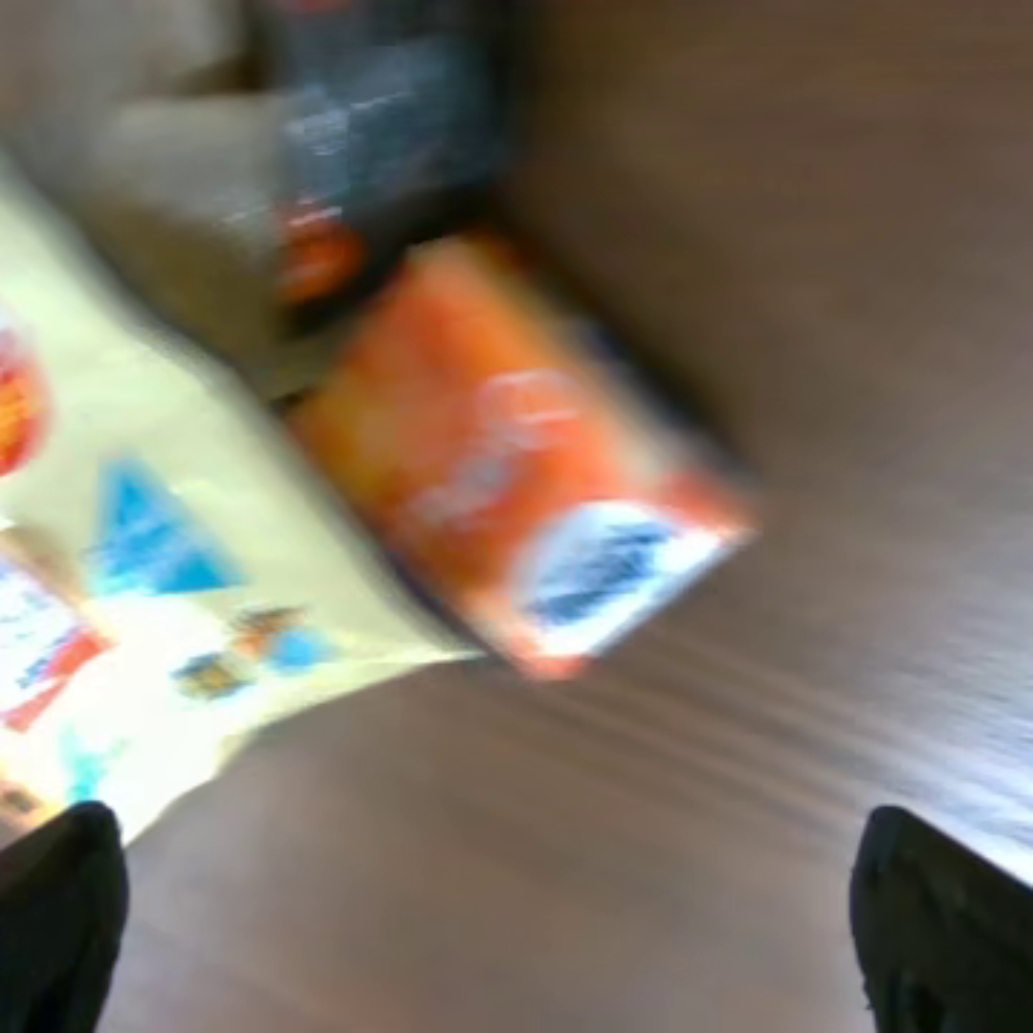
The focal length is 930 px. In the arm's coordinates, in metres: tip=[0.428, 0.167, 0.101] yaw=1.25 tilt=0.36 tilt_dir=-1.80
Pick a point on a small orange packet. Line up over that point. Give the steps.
Small orange packet: at (535, 492)
Going straight down, the gripper lands at: (646, 517)
Error right in the image ≈ -0.021 m
Error up in the image ≈ 0.002 m
Image right, in the arm's axes = (cos(yaw), sin(yaw)) = (cos(1.25), sin(1.25)) = (0.315, 0.949)
Image up, in the arm's axes = (-sin(yaw), cos(yaw)) = (-0.949, 0.315)
Move = error right × image right + error up × image up = -0.021 × (0.315, 0.949) + 0.002 × (-0.949, 0.315) = (-0.009, -0.019) m
Goal = tip + move = (0.428, 0.167) + (-0.009, -0.019) = (0.419, 0.148) m
Distance to move = √((-0.009)² + (-0.019)²) = 0.021 m
Lined up already (within 0.02 m)? 0.021 ≥ 0.02, so no
